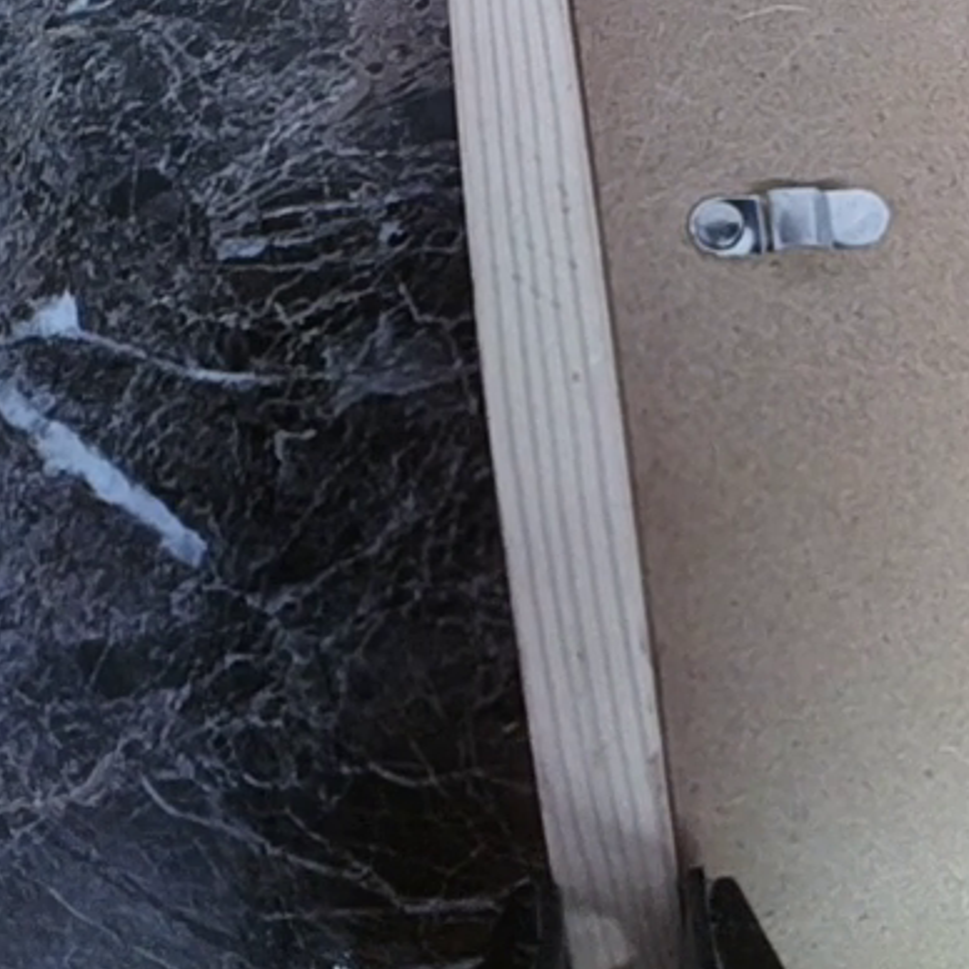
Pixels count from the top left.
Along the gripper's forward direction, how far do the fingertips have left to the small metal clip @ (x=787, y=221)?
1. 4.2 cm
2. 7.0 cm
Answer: 1.
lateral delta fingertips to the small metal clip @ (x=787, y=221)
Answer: right 1.9 cm
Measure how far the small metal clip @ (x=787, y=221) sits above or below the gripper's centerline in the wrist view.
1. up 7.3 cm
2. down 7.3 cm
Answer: 1.
